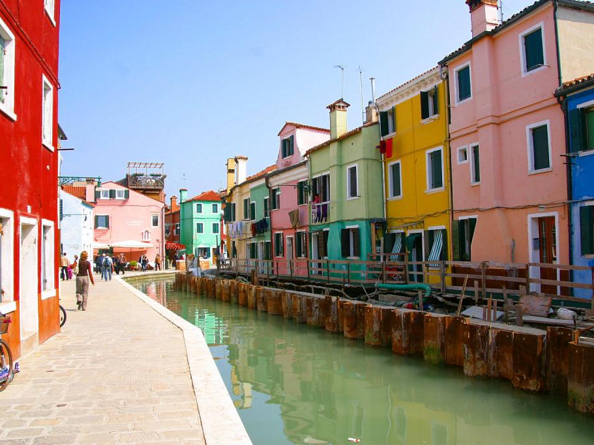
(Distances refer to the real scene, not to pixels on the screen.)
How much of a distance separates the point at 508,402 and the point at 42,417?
7020 mm

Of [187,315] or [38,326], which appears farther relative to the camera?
[187,315]

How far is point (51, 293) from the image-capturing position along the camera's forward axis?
466 inches

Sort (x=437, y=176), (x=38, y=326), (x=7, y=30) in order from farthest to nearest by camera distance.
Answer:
(x=437, y=176) > (x=38, y=326) > (x=7, y=30)

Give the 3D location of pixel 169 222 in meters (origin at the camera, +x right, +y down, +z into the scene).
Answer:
(-18.28, 0.00, 77.83)

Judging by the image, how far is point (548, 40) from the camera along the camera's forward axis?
15708mm

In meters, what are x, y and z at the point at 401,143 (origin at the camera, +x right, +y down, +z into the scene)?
(4.41, -3.34, 22.55)

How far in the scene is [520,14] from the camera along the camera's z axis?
53.7 feet

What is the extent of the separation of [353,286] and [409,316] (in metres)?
6.58

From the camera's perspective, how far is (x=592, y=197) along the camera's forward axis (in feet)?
47.0

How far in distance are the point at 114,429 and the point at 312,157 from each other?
23456 millimetres

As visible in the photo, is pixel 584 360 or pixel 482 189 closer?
pixel 584 360

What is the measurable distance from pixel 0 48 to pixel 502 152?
14368 millimetres

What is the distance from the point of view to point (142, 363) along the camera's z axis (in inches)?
362

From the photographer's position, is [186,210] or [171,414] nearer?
[171,414]

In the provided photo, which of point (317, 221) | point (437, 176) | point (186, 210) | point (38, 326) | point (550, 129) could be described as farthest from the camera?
point (186, 210)

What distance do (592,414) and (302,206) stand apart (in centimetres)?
2228

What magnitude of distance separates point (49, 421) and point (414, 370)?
7520mm

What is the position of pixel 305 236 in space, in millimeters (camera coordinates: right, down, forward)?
(465, 784, 29434)

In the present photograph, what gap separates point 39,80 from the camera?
11063mm

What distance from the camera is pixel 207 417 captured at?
6081mm

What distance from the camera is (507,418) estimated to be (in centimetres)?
828

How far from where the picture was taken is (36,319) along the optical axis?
10749mm
